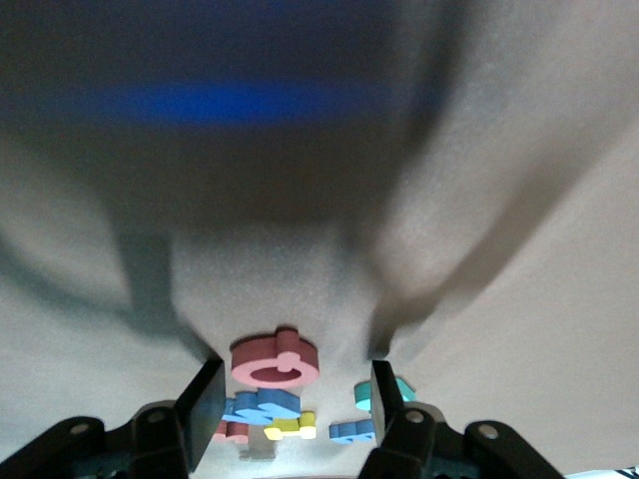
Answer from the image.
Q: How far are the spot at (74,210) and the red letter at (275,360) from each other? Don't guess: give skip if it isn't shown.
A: 78 mm
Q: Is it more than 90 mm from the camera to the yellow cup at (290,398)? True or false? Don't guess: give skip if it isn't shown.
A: skip
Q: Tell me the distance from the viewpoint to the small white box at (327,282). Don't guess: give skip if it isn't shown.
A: skip
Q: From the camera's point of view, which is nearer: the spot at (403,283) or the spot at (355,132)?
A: the spot at (355,132)
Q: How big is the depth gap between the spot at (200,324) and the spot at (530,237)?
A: 31 mm
